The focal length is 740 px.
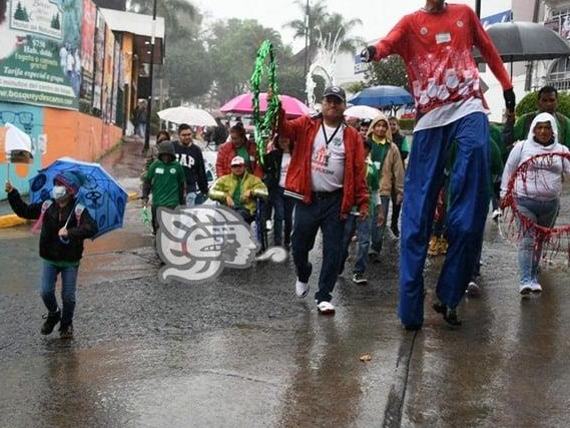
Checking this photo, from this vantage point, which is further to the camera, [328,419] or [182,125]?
[182,125]

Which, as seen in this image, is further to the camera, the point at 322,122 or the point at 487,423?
the point at 322,122

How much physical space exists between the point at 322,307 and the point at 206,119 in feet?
24.9

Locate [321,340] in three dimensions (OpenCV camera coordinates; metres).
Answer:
(0.24, 0.84, 4.97)

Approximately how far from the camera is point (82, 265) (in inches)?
332

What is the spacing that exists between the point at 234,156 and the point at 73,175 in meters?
3.31

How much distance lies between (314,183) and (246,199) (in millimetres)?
2859

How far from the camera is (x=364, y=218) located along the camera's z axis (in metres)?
5.77

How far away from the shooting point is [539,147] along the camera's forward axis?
6.21m

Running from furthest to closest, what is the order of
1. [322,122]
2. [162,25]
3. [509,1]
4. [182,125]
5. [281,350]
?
[509,1] > [162,25] > [182,125] > [322,122] > [281,350]

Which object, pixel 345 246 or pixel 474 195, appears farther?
pixel 345 246

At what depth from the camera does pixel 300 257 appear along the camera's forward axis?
6103 mm

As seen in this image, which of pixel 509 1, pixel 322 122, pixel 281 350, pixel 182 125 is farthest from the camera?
pixel 509 1

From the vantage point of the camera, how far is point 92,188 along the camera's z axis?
5.64 m

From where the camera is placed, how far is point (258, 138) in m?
5.32

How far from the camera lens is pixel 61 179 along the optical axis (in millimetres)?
5528

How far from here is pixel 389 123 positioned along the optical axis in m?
9.43

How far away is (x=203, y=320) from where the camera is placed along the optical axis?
19.0ft

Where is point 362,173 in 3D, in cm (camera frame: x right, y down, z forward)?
(60, -31, 580)

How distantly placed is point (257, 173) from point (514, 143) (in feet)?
11.3

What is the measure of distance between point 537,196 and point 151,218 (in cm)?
509

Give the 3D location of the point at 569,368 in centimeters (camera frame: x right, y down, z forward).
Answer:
(161, 87, 420)

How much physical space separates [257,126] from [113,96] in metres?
21.5
